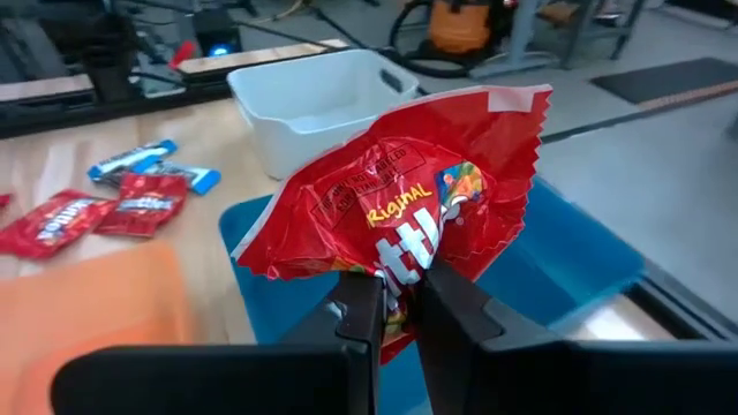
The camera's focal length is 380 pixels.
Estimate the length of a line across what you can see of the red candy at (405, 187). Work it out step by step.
True size ≈ 5.2 cm
Endpoints: (357, 137), (484, 269)
Apparent size = √((484 − 357)² + (269 − 137)²) = 183 px
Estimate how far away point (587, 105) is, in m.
2.419
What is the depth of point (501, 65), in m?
2.803
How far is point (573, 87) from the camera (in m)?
2.633
